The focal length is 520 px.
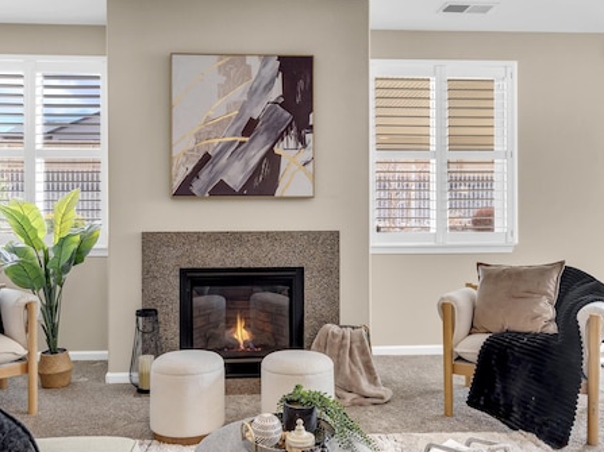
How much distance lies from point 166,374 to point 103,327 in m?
1.80

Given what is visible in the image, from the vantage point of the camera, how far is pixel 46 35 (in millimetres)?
4220

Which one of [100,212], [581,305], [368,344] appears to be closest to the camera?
[581,305]

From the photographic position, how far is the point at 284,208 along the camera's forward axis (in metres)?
3.87

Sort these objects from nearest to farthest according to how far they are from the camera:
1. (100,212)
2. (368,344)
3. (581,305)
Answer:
(581,305) < (368,344) < (100,212)

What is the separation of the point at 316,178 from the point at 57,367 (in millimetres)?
2298

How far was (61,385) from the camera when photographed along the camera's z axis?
3590 millimetres

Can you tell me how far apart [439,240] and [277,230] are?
1.57 meters

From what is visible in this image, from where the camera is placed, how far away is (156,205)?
3.73 meters

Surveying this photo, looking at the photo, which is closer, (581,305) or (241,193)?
(581,305)

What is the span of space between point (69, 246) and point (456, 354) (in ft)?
8.71

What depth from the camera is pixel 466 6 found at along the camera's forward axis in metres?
4.14

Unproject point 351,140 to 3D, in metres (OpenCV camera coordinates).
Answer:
(0.36, -0.63, 3.92)

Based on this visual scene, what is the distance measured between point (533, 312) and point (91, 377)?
3083 mm

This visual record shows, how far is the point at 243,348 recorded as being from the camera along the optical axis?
3803 millimetres

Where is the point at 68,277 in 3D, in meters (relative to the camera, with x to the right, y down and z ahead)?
(-1.97, 0.43, 4.25)

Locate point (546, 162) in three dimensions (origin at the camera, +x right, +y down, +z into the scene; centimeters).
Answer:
(212, -56, 480)

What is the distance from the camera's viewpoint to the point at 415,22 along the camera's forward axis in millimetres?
4459

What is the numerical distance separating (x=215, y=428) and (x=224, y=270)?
121 cm

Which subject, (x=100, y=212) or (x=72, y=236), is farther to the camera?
(x=100, y=212)

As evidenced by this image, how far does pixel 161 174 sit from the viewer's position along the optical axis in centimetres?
373

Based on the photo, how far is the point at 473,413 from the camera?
3354 millimetres

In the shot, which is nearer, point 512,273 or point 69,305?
point 512,273
